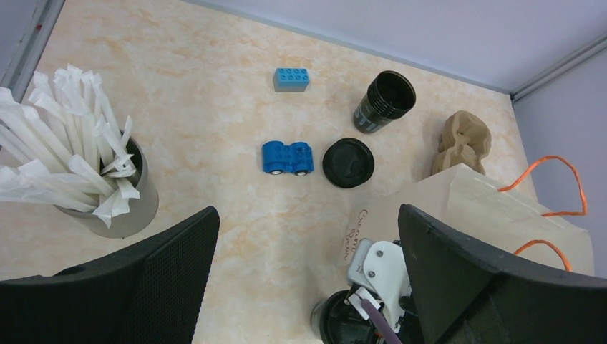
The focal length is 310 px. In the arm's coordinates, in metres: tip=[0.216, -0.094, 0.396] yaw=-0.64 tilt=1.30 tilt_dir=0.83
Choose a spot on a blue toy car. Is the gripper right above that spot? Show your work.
Blue toy car: pixel (285, 158)
Where the gripper would land: (225, 276)
Error right in the image ≈ 0.079 m
Error up in the image ≈ 0.201 m
Image right, in the arm's axes = (cos(yaw), sin(yaw)) = (cos(-0.64), sin(-0.64)) = (0.802, -0.597)
Image up, in the arm's axes = (-sin(yaw), cos(yaw)) = (0.597, 0.802)
Move = error right × image right + error up × image up = 0.079 × (0.802, -0.597) + 0.201 × (0.597, 0.802) = (0.183, 0.114) m
Goal = tip + move = (0.216, -0.094) + (0.183, 0.114) = (0.399, 0.020) m
Length of the move = √(0.183² + 0.114²) = 0.216 m
Lined up (within 0.02 m)? 0.216 ≥ 0.02, so no
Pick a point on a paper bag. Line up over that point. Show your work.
Paper bag: pixel (500, 218)
Where the gripper would land: (225, 276)
Error right in the image ≈ 0.348 m
Error up in the image ≈ 0.071 m
Image right, in the arm's axes = (cos(yaw), sin(yaw)) = (cos(-0.64), sin(-0.64)) = (0.802, -0.597)
Image up, in the arm's axes = (-sin(yaw), cos(yaw)) = (0.597, 0.802)
Move = error right × image right + error up × image up = 0.348 × (0.802, -0.597) + 0.071 × (0.597, 0.802) = (0.321, -0.151) m
Goal = tip + move = (0.216, -0.094) + (0.321, -0.151) = (0.537, -0.245) m
Length of the move = √(0.321² + (-0.151)²) = 0.355 m
Lined up before the move (within 0.02 m)? 0.355 ≥ 0.02, so no
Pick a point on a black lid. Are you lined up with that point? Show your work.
Black lid: pixel (348, 163)
Where the gripper would land: (225, 276)
Error right in the image ≈ 0.204 m
Error up in the image ≈ 0.209 m
Image right, in the arm's axes = (cos(yaw), sin(yaw)) = (cos(-0.64), sin(-0.64)) = (0.802, -0.597)
Image up, in the arm's axes = (-sin(yaw), cos(yaw)) = (0.597, 0.802)
Move = error right × image right + error up × image up = 0.204 × (0.802, -0.597) + 0.209 × (0.597, 0.802) = (0.288, 0.046) m
Goal = tip + move = (0.216, -0.094) + (0.288, 0.046) = (0.504, -0.048) m
Length of the move = √(0.288² + 0.046²) = 0.292 m
Lined up (within 0.02 m)? 0.292 ≥ 0.02, so no
